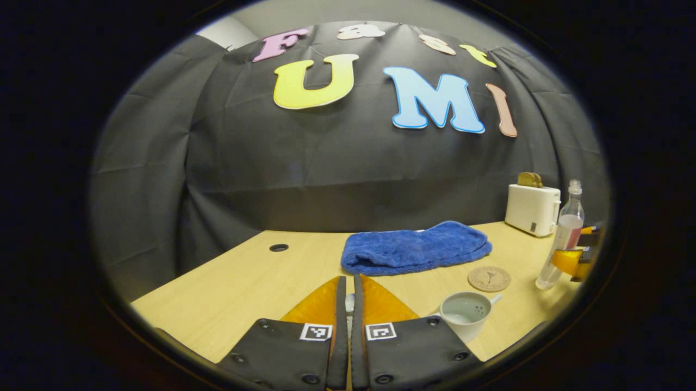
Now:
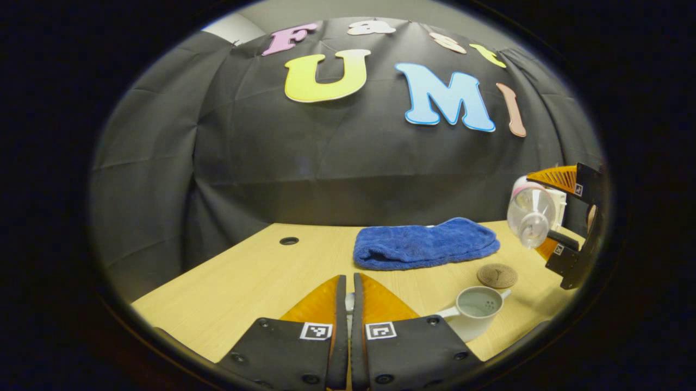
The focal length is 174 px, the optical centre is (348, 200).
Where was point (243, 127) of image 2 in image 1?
[234, 135]
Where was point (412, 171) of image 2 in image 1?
[401, 176]
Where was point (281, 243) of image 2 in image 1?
[271, 249]
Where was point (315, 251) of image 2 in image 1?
[304, 257]
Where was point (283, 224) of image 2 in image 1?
[273, 231]
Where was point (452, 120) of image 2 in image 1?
[440, 123]
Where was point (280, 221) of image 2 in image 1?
[271, 229]
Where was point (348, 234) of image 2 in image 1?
[337, 241]
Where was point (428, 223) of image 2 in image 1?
[418, 227]
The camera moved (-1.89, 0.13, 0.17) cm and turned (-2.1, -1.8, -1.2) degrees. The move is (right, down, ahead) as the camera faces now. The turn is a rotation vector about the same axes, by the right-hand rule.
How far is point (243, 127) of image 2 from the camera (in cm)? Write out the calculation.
Same point in image 1: (234, 135)
Lens distortion: too large to triangulate
Depth by eye ≈ 52.5 cm
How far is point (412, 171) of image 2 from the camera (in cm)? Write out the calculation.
Same point in image 1: (401, 176)
Lens distortion: small
Without the rotation = (401, 176) rotated by (2.1, 1.8, 1.2) degrees = (408, 170)
Shift in x = 408 - 412 = -4 px, too small to triangulate
Depth by eye ≈ 54.5 cm
